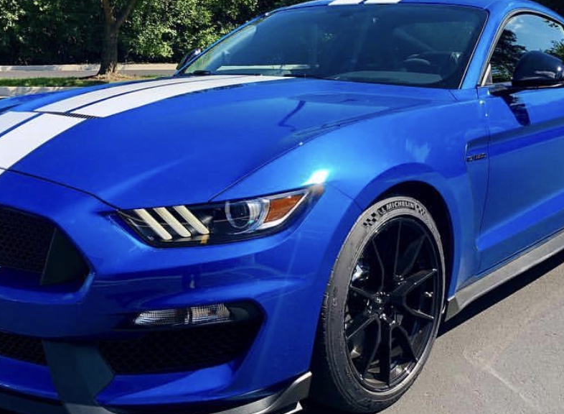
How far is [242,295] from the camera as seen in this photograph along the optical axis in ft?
7.40

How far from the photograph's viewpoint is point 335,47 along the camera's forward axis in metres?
3.80

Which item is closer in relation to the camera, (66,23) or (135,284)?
(135,284)

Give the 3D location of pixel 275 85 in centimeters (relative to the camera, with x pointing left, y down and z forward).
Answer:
(3, -52, 335)

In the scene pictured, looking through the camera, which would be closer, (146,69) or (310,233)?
(310,233)

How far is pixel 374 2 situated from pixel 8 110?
1.92 meters

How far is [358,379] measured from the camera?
8.79 ft

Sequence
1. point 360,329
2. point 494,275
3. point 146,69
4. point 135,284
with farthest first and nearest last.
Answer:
point 146,69
point 494,275
point 360,329
point 135,284

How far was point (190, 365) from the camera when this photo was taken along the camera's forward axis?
7.59 ft

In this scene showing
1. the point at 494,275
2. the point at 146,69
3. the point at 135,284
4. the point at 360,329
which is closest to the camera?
the point at 135,284

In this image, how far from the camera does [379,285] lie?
2.79 metres

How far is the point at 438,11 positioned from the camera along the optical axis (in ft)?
12.6

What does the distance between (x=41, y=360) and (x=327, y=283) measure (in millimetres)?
899

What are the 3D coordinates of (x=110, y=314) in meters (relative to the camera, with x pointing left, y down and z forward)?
(0.48, 0.30, 2.20)

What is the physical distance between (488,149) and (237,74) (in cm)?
127

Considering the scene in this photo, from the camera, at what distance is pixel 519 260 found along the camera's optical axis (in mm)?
3764

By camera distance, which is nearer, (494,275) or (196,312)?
(196,312)

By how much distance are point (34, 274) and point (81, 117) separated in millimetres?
723

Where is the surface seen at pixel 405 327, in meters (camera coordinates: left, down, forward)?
(-0.46, 0.45, 2.97)

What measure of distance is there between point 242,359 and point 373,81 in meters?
1.64

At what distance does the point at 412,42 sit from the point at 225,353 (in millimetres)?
1969

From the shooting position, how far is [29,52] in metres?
26.1

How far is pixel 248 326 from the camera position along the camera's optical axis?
7.65 feet
